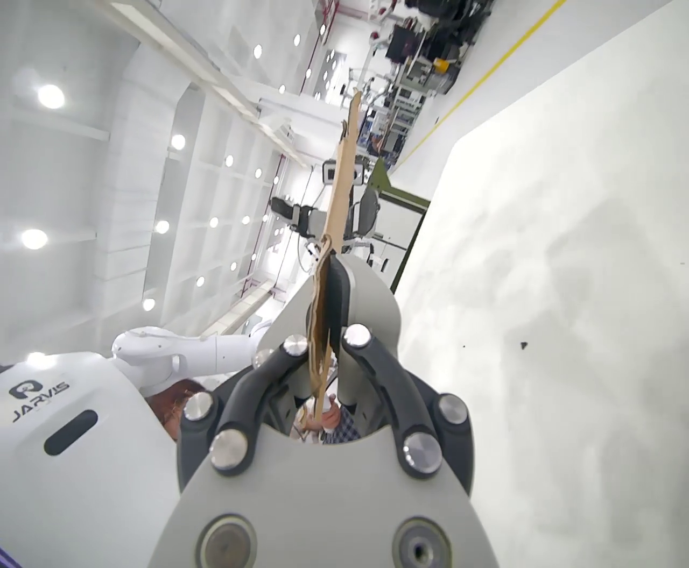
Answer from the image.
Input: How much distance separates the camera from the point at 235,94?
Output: approx. 4.37 m
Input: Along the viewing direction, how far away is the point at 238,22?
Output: approx. 4.05 m
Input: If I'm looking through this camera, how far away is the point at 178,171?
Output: approx. 4.59 m
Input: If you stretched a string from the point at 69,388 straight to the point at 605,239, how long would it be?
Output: approx. 0.61 m
